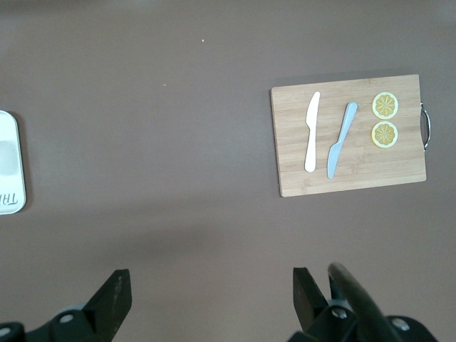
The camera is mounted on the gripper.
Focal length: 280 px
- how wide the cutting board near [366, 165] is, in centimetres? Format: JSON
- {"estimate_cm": 32.4}
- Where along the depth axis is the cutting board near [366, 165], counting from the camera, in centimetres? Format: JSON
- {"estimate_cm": 60.1}
